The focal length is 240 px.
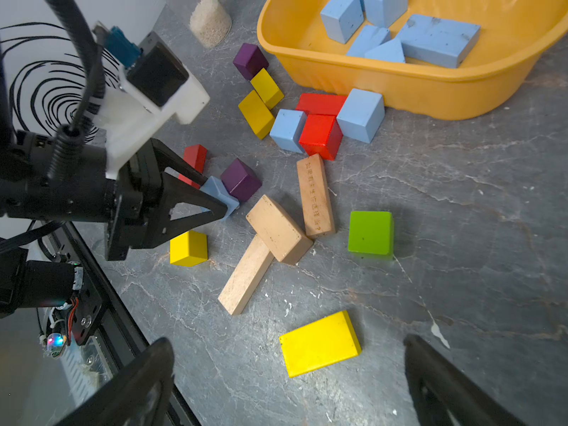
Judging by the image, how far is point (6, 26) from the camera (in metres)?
0.444

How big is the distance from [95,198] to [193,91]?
102mm

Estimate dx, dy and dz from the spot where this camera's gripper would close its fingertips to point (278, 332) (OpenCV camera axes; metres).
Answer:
(-0.007, 0.052, 0.125)

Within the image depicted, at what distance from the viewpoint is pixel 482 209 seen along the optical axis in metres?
0.171

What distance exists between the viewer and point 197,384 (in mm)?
247

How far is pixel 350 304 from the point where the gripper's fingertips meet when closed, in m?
0.117

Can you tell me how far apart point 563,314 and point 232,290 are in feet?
0.789

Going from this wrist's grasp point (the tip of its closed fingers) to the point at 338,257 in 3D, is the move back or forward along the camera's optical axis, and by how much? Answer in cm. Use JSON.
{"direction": "forward", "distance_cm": 11.7}

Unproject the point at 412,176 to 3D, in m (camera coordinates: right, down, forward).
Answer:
(0.109, -0.029, 0.200)

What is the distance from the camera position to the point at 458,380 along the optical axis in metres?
0.068

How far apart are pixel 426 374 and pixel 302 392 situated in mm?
150

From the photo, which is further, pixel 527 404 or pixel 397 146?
pixel 397 146

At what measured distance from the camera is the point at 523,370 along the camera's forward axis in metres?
0.142

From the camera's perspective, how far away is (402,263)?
0.614 ft

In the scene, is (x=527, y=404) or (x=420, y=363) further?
(x=527, y=404)

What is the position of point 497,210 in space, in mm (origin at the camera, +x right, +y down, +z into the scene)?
(153, -2, 167)

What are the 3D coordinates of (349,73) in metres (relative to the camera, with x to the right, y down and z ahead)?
(0.055, -0.109, 0.199)

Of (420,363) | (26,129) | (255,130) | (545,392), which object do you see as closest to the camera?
(420,363)

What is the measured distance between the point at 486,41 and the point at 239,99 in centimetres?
27.1

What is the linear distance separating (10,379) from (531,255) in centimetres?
73.6

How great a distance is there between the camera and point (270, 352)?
219 millimetres

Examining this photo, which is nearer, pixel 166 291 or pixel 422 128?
pixel 422 128

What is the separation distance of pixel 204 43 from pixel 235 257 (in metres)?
0.342

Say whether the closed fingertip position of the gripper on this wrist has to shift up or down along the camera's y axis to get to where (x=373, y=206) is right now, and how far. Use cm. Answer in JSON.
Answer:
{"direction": "up", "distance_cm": 5.6}

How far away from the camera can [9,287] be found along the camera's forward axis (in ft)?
1.033

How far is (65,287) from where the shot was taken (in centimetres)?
36.5

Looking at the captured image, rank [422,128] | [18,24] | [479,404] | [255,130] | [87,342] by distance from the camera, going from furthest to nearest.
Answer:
1. [18,24]
2. [87,342]
3. [255,130]
4. [422,128]
5. [479,404]
